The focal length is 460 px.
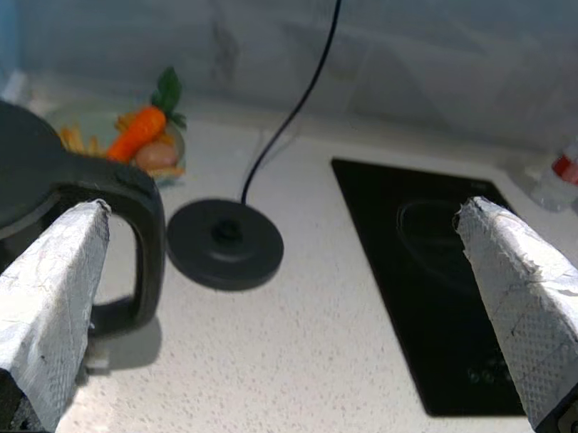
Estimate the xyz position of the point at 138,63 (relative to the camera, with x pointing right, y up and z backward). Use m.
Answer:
(-0.224, 0.227, -0.669)

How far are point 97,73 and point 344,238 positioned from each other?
0.429 m

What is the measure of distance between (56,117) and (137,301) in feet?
1.258

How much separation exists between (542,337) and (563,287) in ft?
0.035

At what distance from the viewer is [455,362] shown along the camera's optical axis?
507 mm

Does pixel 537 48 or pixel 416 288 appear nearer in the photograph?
pixel 416 288

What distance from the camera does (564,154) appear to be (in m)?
0.802

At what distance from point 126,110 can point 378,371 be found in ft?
1.574

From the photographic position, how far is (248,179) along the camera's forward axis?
63.4cm

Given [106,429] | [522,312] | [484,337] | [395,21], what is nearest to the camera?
[522,312]

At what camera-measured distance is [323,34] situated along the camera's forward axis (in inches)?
27.44

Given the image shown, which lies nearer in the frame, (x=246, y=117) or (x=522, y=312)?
(x=522, y=312)

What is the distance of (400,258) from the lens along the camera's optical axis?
0.609 m

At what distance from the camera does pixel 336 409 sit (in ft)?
1.394

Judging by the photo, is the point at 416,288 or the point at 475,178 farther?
the point at 475,178

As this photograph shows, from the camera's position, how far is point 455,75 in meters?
0.786

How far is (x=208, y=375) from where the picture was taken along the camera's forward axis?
409 mm

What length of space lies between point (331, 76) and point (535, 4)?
1.026ft

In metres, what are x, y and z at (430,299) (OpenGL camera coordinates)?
(0.168, -0.099, -0.569)

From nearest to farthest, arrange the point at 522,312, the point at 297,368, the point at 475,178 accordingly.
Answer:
the point at 522,312 → the point at 297,368 → the point at 475,178

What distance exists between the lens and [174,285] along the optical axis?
1.539 ft

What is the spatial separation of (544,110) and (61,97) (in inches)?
31.81

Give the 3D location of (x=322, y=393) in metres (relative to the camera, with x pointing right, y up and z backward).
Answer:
(0.030, -0.166, -0.433)
